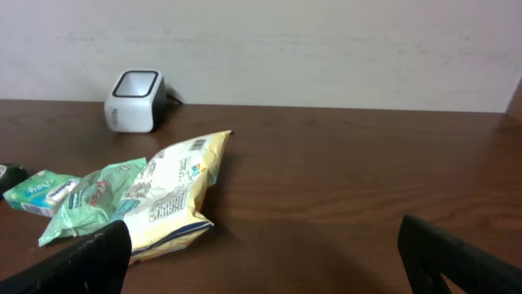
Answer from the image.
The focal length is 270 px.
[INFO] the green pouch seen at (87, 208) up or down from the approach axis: down
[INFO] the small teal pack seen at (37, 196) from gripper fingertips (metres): 0.335
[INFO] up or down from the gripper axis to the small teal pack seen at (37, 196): down
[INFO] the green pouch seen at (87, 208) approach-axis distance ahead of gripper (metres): 0.151
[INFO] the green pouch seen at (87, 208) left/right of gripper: left
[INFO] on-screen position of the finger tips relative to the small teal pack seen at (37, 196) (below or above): below
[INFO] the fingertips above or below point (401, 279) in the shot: above
